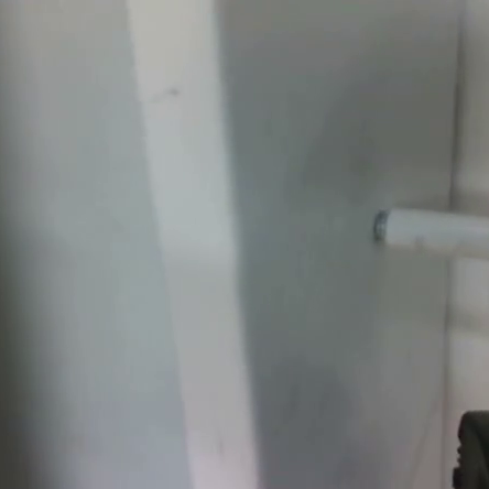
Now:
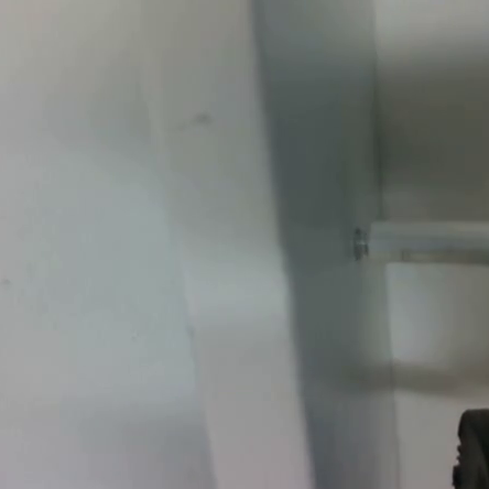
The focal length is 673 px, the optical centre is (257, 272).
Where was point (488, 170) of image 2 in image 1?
out of view
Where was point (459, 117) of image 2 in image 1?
out of view
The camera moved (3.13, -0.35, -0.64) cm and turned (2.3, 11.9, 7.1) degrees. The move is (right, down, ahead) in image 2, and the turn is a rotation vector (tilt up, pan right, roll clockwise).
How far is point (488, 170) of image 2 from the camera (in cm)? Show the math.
Match in image 1: out of view, so can't triangulate
Depth ≈ 12.0 cm
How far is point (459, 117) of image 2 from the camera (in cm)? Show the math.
Match in image 1: out of view, so can't triangulate
Depth ≈ 11.9 cm
